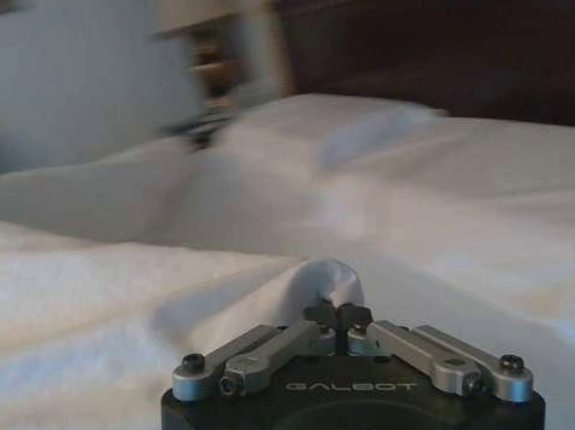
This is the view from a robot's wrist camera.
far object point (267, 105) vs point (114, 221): Point (267, 105)
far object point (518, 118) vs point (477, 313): Point (518, 118)
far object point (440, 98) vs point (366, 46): Point (366, 46)
